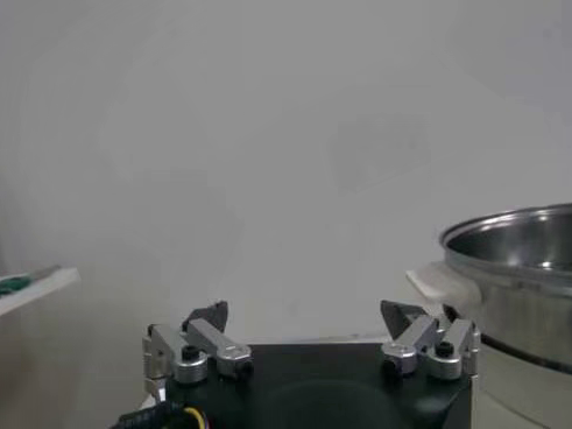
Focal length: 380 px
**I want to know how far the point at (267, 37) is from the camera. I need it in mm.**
Approx. 640 millimeters.

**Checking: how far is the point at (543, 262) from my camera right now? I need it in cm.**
Approx. 45.3 centimeters.

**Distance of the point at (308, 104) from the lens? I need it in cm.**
Approx. 64.7 centimeters.

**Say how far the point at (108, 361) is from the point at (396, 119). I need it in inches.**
Approx. 27.6 inches.

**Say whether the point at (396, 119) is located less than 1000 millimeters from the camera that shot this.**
Yes.

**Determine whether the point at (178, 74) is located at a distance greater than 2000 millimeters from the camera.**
No.

